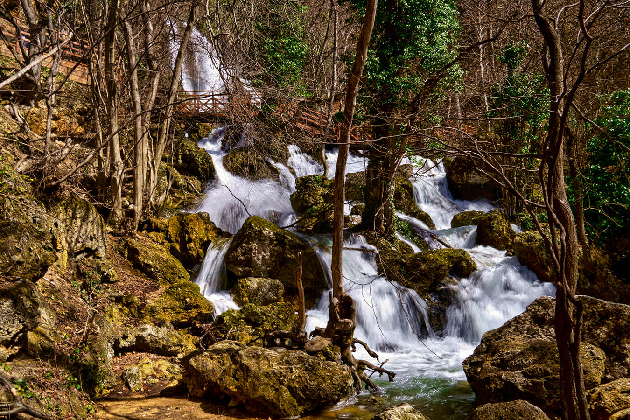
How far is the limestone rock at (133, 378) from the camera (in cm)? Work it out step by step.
Edges: (133, 366), (133, 391)
True size ≈ 34.1 cm
Size in the image = 391 − 366 = 25 px
Focal length ≈ 420 px
Depth = focal length × true size ÷ size in the image = 420 × 34.1 ÷ 25 = 572.9 cm
